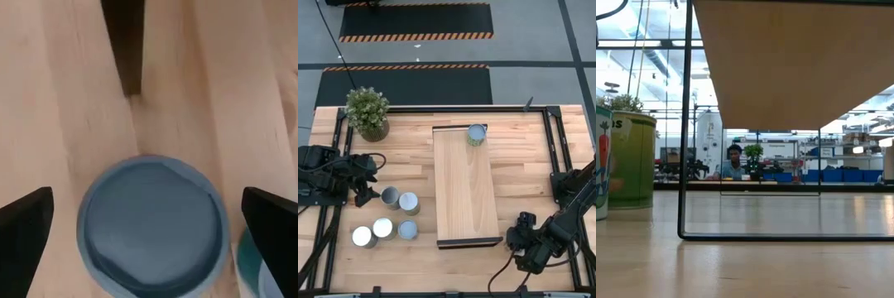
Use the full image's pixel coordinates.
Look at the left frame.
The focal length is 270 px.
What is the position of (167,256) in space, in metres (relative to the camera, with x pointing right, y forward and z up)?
(0.008, 0.120, -0.048)

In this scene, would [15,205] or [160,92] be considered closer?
[15,205]

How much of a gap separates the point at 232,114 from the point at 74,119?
0.097 metres

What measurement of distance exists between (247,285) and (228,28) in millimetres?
155

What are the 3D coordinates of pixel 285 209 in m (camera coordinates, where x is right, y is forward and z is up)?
(0.042, 0.087, -0.019)

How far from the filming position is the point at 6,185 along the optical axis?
0.164 meters

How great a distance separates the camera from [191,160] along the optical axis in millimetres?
167

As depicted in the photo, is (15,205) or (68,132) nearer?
(15,205)

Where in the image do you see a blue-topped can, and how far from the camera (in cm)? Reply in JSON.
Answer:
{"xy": [152, 228], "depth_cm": 12.0}

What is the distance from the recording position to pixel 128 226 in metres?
0.120

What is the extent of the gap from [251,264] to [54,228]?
0.385 feet

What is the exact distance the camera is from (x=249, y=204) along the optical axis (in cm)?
10.6

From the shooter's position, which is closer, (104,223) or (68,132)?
(104,223)

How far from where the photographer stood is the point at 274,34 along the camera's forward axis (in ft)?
0.553

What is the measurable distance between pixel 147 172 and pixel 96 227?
34mm

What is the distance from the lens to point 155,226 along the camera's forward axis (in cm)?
12.0

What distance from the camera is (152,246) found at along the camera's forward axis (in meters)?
0.120

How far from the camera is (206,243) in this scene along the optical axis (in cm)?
12.0
